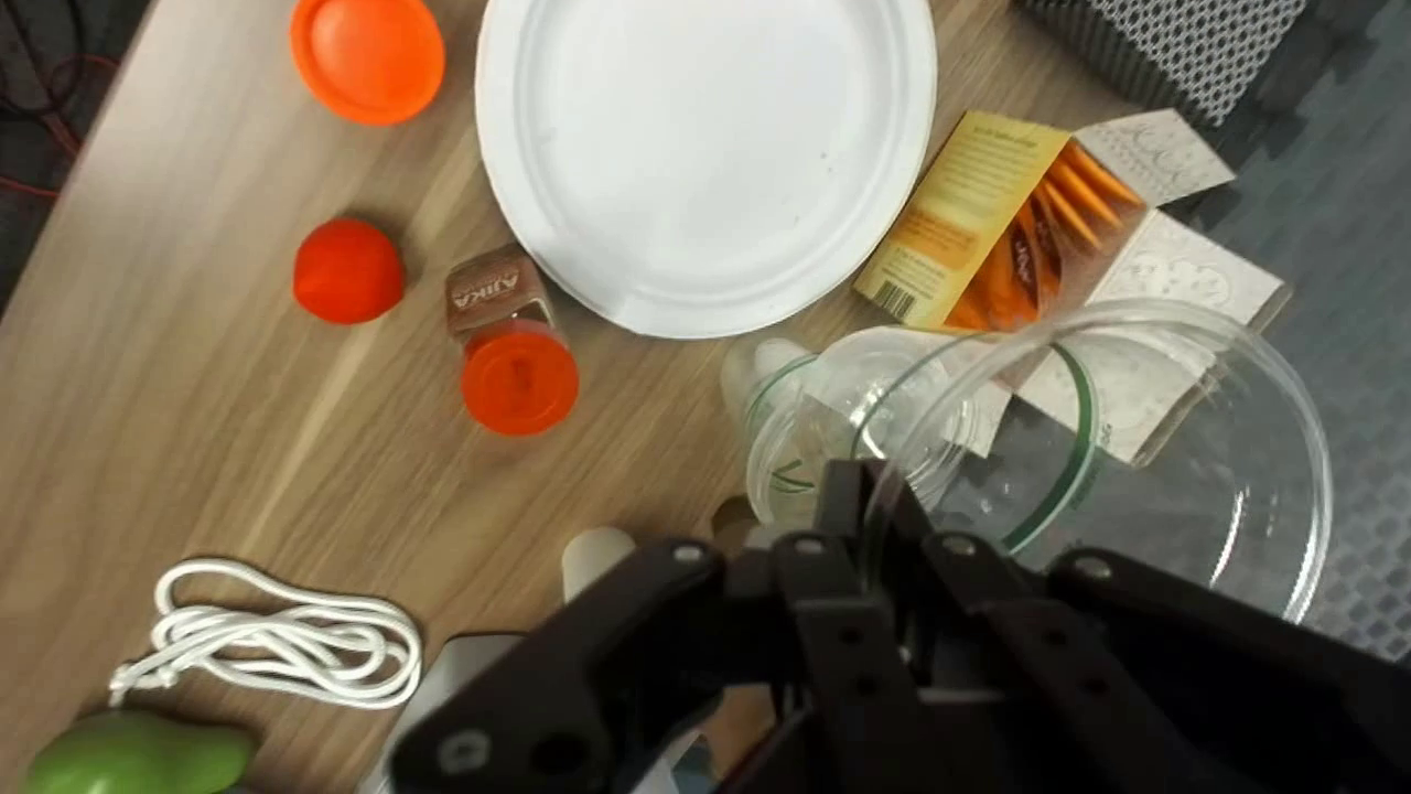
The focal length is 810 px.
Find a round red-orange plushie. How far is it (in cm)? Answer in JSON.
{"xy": [349, 277], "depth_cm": 33.3}
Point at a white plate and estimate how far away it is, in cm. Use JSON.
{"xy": [702, 125], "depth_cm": 38.9}
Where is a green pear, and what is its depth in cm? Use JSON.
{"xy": [125, 751], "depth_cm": 40.9}
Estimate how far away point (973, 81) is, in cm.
42.2
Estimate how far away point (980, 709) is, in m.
0.094
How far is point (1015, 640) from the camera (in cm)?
9.6
